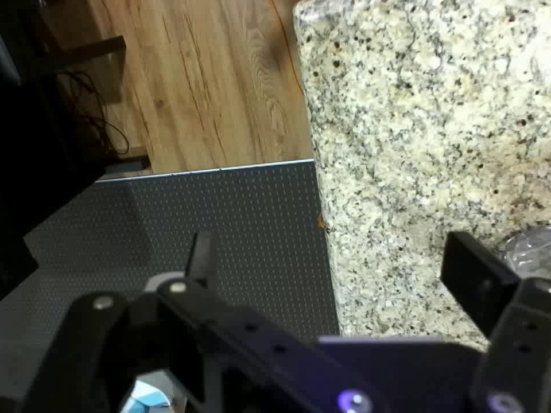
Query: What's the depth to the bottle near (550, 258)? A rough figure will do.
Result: The bottle near (550, 258) is at a depth of 386mm.
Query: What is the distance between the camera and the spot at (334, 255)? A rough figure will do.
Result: The spot at (334, 255) has a depth from the camera of 517mm.
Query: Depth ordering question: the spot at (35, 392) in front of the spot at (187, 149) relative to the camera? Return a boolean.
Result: True
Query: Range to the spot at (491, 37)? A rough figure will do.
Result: The estimated depth of the spot at (491, 37) from the camera is 374mm.
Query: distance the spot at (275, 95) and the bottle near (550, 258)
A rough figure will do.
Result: In the real scene, the spot at (275, 95) and the bottle near (550, 258) are separated by 1041mm, point to point.
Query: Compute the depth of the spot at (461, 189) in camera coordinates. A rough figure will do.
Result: The distance between the lens and the spot at (461, 189) is 445mm.
